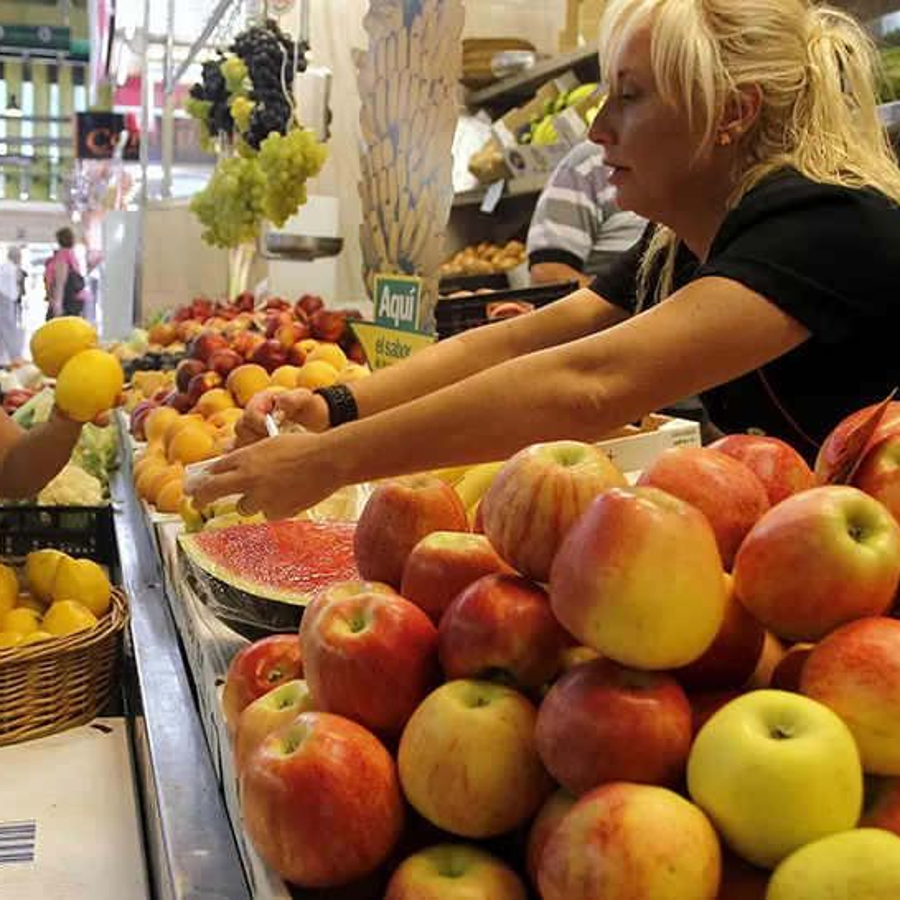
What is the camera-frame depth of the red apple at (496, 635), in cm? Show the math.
Opposite edges: (438, 637), (570, 637)
True span parallel to the image plane ≈ 9.7 cm
Apparent span = 570 − 438 = 132 px
Focal length ≈ 1050 px
Distance = focal length × true span ÷ apparent span = 1050 × 9.7 ÷ 132 = 77.2 cm
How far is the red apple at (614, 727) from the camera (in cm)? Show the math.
Opposite edges: (535, 726), (694, 726)
True span parallel to the image plane ≈ 10.2 cm
Apparent span = 694 − 535 = 159 px
Distance = focal length × true span ÷ apparent span = 1050 × 10.2 ÷ 159 = 67.4 cm
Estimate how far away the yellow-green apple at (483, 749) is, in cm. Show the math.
Opposite edges: (474, 679), (474, 839)
True span parallel to the image plane ≈ 11.0 cm
Apparent span = 839 − 679 = 160 px
Distance = focal length × true span ÷ apparent span = 1050 × 11.0 ÷ 160 = 72.2 cm
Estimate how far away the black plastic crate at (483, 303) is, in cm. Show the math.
Opposite edges: (435, 329), (577, 283)
True span parallel to the image plane ≈ 38.2 cm
Apparent span = √((577 − 435)² + (329 − 283)²) = 149 px
Distance = focal length × true span ÷ apparent span = 1050 × 38.2 ÷ 149 = 269.2 cm
